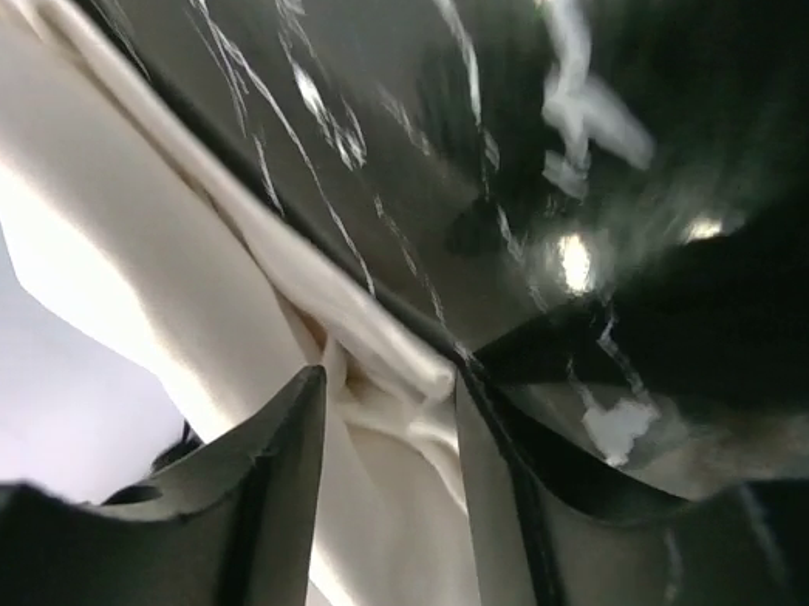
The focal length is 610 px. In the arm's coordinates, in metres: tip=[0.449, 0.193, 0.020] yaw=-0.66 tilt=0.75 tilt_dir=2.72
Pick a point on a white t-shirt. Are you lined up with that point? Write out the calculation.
White t-shirt: pixel (376, 370)
Where the gripper would land, going straight down: (412, 354)
Error right in the picture: about -0.009 m
Error up in the picture: about -0.017 m
Picture right, in the arm's axes = (cos(yaw), sin(yaw)) = (cos(-0.66), sin(-0.66)) = (0.790, -0.613)
Picture up, in the arm's axes = (-sin(yaw), cos(yaw)) = (0.613, 0.790)
Move = error right * picture right + error up * picture up = -0.009 * (0.790, -0.613) + (-0.017) * (0.613, 0.790) = (-0.018, -0.008) m
Goal = tip + move = (0.449, 0.193) + (-0.018, -0.008) = (0.431, 0.185) m
Length of the move = sqrt((-0.018)^2 + (-0.008)^2) = 0.01970 m
Lined up (within 0.02 m)? 0.01970 < 0.02, so yes
